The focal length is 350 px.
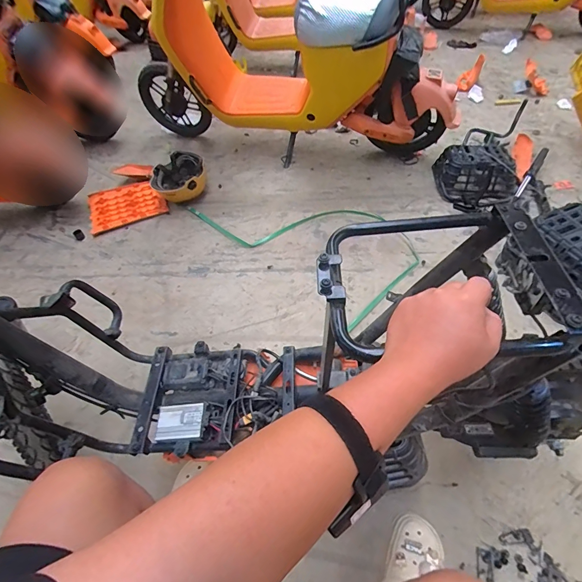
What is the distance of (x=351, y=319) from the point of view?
3.835 ft

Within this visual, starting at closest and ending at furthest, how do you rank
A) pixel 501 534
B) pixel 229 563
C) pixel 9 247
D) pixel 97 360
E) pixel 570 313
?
pixel 229 563 < pixel 570 313 < pixel 501 534 < pixel 97 360 < pixel 9 247

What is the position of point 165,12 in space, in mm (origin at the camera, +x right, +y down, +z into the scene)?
(-459, -1021, 1283)

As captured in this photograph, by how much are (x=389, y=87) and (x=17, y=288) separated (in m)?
1.579

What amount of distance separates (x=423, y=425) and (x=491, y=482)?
492 mm

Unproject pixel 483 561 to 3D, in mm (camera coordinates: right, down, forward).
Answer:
(408, 574, 744)

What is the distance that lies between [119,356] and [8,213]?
913 millimetres

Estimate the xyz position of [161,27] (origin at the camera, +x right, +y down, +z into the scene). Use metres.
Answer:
(-0.486, -0.993, 1.320)

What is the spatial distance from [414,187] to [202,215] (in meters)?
0.941

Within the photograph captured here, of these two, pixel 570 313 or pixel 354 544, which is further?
pixel 354 544

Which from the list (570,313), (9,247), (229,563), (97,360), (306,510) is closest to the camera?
(229,563)

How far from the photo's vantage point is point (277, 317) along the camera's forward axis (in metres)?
1.167

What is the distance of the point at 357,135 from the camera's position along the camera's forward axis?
184.6cm

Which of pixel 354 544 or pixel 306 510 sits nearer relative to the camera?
pixel 306 510

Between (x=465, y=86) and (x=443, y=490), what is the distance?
2244 mm

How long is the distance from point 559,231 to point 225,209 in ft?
3.896

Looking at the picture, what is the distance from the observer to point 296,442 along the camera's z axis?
0.251 m

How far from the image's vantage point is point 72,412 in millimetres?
966

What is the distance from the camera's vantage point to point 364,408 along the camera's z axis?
0.283 metres

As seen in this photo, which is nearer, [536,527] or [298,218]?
[536,527]

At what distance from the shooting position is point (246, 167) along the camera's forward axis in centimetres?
172.5

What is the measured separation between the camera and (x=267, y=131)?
1947 mm

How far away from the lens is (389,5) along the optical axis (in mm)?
1155
